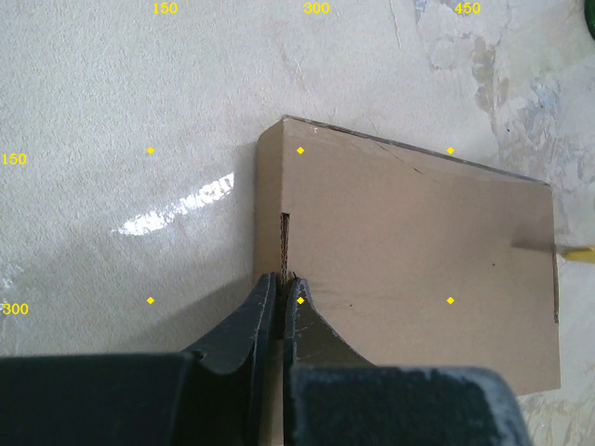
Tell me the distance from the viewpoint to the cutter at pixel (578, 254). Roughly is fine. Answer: About 303 mm
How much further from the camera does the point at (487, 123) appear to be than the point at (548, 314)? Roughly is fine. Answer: About 44 mm
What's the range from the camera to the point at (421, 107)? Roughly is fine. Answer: About 236 mm
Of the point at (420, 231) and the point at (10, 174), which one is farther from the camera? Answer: The point at (420, 231)
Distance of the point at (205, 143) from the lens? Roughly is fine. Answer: About 167 mm
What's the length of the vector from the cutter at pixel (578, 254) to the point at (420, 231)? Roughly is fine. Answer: About 214 mm
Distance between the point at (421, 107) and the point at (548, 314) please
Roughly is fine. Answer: About 154 mm
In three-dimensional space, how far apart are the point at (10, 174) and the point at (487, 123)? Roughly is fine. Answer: About 286 mm
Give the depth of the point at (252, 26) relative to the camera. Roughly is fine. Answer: About 183 mm
